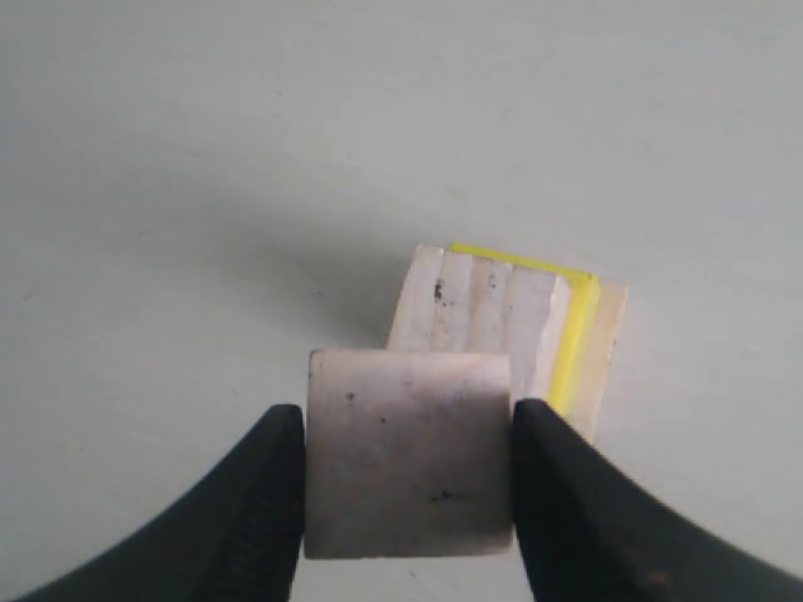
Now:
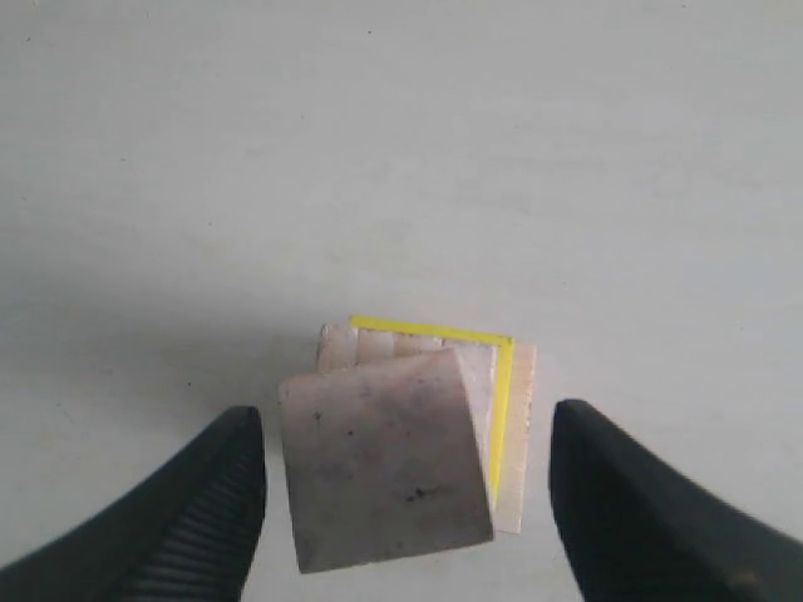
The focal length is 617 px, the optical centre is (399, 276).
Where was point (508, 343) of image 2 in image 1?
[588, 278]
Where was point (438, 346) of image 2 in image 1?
[509, 270]
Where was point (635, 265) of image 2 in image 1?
[757, 218]
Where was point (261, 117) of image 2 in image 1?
[398, 54]
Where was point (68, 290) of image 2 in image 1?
[228, 204]
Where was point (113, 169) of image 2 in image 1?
[269, 100]
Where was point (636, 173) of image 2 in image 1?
[773, 122]
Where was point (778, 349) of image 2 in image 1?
out of view
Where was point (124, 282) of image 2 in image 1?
[272, 201]
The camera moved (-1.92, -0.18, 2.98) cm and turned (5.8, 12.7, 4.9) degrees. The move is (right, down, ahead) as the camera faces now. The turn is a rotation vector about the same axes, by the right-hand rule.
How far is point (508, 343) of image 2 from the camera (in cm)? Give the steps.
Match in image 1: (588, 278)
Lens distortion: small
Without the rotation = (588, 278) rotated by (-5.8, -12.7, -4.9) degrees = (448, 330)
Parallax in x = 448 − 508 = -60 px
Pixels from centre = 448 − 399 = 49 px
Depth = (focal length × move right − pixels from centre × move ahead) ÷ parallax = (617 × (-1.92) − 49 × 2.98) ÷ (-60) = (-1184.64 − 146.02) ÷ (-60) = -1330.66 ÷ (-60) = 22.2 cm
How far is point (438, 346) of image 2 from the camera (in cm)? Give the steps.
Match in image 1: (509, 270)
Lens distortion: small
Without the rotation = (509, 270) rotated by (-5.8, -12.7, -4.9) degrees = (373, 329)
Parallax in x = 373 − 438 = -65 px
Pixels from centre = 373 − 399 = -26 px
Depth = (focal length × move right − pixels from centre × move ahead) ÷ parallax = (617 × (-1.92) − (-26) × 2.98) ÷ (-65) = (-1184.64 − (-77.48)) ÷ (-65) = -1107.16 ÷ (-65) = 17.0 cm
